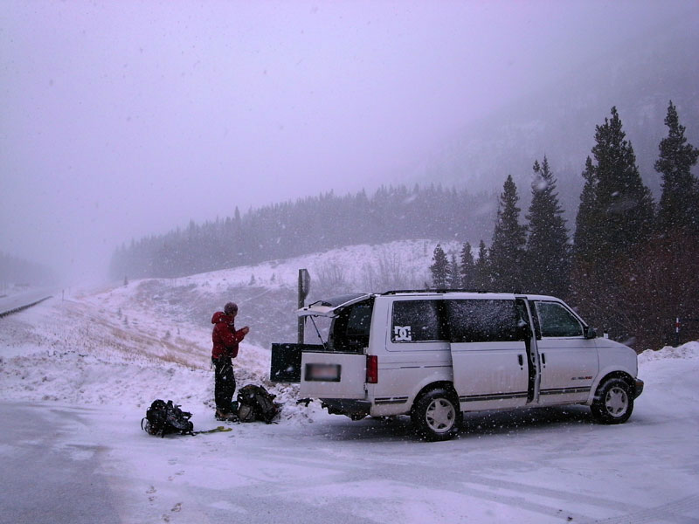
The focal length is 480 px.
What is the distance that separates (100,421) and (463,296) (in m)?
5.83

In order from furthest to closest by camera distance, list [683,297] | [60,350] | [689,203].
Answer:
1. [689,203]
2. [683,297]
3. [60,350]

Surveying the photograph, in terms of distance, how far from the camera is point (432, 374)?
667 cm

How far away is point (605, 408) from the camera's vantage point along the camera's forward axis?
7406 mm

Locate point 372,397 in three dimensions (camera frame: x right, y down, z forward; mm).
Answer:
(306, 1794, 6387)

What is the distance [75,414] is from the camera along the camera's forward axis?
7773mm

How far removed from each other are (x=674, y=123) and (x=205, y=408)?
43.4 metres

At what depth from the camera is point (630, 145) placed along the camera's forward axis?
119 feet

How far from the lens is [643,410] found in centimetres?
830

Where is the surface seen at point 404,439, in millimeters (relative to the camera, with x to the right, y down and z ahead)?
(772, 2513, 6836)

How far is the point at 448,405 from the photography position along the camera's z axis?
21.9 ft

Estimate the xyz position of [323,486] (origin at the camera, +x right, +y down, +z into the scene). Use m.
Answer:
(-0.25, 2.14, 4.62)

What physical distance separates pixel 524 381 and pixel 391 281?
6486cm

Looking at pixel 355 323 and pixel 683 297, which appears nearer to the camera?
pixel 355 323

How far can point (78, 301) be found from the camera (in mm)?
45062

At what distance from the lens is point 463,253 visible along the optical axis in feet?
199

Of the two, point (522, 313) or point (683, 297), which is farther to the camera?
point (683, 297)

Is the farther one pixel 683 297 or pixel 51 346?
pixel 683 297

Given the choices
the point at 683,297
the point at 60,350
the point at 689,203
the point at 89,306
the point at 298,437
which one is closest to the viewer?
the point at 298,437

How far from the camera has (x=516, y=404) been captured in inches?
277

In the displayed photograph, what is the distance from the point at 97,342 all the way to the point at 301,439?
13.8 metres

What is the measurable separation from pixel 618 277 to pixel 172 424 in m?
31.0

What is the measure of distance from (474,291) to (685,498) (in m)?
3.63
